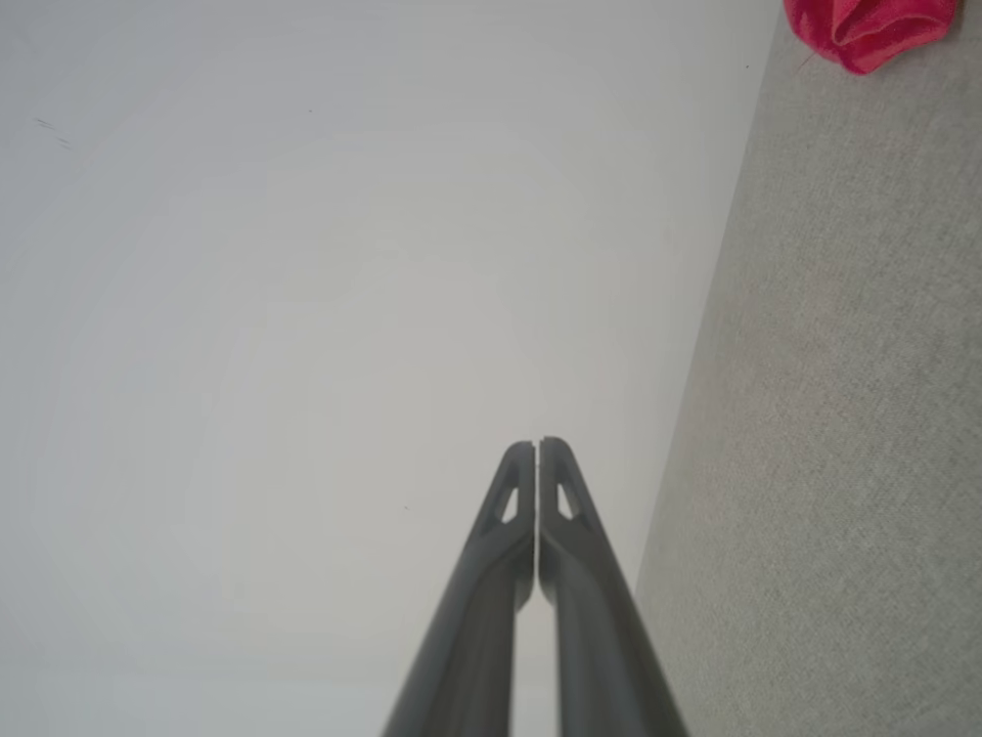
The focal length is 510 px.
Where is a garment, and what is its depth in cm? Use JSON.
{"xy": [867, 29], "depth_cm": 17.0}
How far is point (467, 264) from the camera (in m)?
0.508
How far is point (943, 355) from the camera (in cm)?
16.2
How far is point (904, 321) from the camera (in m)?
0.180
